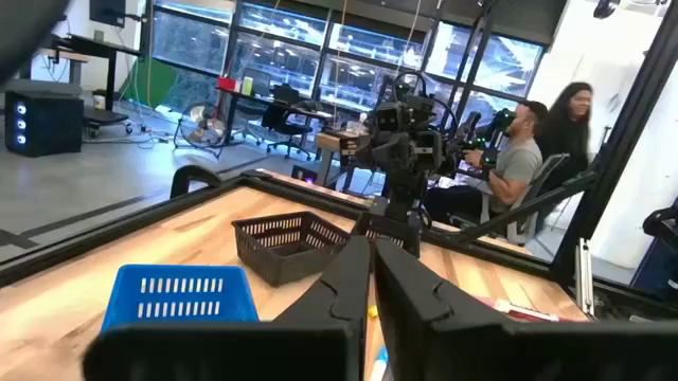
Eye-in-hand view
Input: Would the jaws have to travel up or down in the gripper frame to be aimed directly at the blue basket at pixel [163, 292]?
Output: down
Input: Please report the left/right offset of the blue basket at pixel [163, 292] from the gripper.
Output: 17.7 centimeters to the left
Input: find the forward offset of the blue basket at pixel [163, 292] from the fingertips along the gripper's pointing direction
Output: 17.2 centimeters
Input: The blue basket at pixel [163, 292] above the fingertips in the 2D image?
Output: no
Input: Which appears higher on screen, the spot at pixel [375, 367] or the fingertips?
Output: the fingertips
